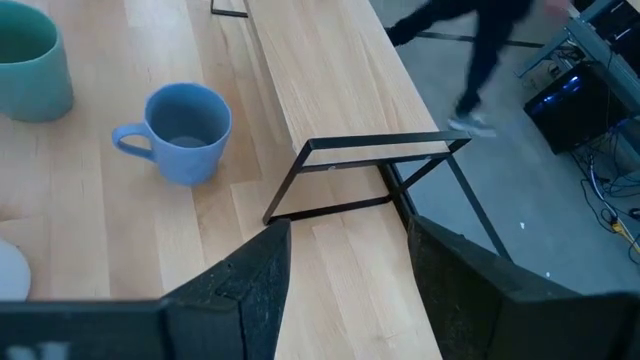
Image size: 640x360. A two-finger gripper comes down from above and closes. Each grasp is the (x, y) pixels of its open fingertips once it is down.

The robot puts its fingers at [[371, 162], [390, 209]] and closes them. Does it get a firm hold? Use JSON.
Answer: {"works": false, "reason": "misses"}

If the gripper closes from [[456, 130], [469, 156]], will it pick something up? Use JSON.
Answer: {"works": false, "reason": "slips"}

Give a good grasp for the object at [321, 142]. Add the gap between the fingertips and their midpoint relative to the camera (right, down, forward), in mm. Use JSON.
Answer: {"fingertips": [[375, 130], [392, 172]], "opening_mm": 51, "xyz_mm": [68, -30, 336]}

